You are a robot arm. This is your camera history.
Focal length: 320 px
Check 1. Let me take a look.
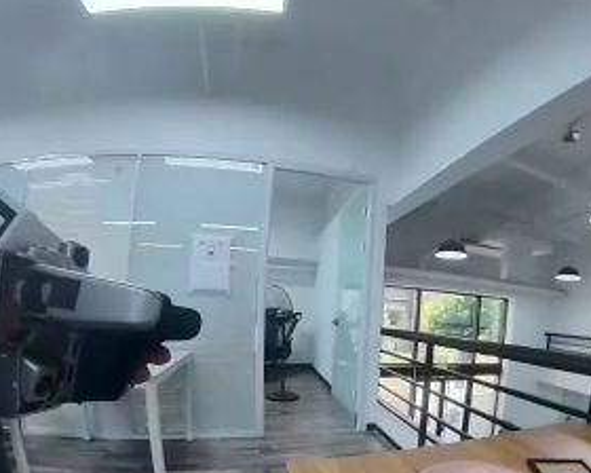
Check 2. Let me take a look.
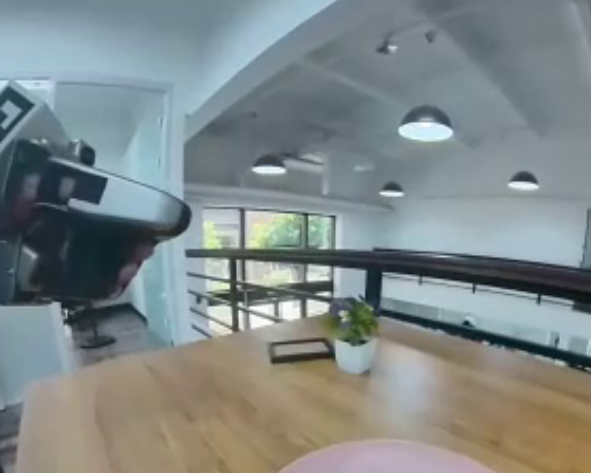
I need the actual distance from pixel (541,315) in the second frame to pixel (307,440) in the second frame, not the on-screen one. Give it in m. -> 5.45
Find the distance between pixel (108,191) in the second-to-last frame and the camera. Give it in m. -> 2.69
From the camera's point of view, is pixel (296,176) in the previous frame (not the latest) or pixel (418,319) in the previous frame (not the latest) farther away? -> pixel (418,319) in the previous frame (not the latest)
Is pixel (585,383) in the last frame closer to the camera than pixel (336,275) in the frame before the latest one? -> Yes.
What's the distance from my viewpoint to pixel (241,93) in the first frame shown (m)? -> 2.96
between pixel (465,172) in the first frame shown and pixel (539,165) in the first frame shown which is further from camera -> pixel (539,165) in the first frame shown
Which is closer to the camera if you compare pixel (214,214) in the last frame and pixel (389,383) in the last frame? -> pixel (389,383) in the last frame
